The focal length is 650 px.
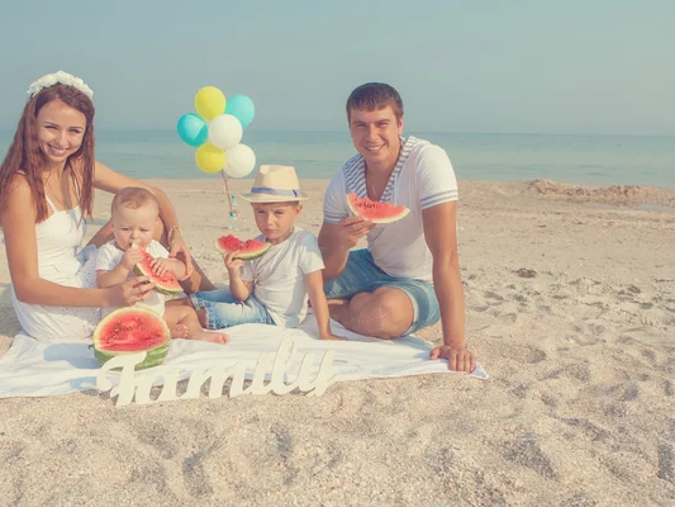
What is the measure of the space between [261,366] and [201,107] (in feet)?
19.6

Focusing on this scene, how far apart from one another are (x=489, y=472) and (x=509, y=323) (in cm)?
248

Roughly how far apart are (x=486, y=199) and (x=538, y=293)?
9.10 meters

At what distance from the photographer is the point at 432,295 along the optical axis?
14.6ft

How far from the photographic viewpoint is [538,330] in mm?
4803

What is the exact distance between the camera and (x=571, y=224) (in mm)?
10918

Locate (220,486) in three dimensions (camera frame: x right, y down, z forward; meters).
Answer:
(-0.44, 0.88, 2.45)

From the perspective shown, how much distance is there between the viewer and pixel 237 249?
4351mm

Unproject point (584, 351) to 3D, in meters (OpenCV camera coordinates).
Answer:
(1.62, 0.64, 4.26)

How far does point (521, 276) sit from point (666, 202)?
9971 mm

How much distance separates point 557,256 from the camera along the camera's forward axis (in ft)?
26.6

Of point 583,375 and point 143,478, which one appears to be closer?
point 143,478

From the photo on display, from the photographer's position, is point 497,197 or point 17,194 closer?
point 17,194

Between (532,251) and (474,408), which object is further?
(532,251)

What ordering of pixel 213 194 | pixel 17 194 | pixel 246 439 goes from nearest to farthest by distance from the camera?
pixel 246 439 → pixel 17 194 → pixel 213 194

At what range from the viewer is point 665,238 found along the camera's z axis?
9.72 m

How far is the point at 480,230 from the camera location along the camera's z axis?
10.4m

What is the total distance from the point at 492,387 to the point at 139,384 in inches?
74.4

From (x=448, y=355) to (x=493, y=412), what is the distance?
2.32ft

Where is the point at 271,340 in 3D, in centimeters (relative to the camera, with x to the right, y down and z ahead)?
(-43, 57, 427)

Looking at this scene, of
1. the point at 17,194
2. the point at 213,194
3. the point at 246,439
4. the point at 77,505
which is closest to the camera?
the point at 77,505

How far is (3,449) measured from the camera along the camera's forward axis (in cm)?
271

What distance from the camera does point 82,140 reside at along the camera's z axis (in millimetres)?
4278
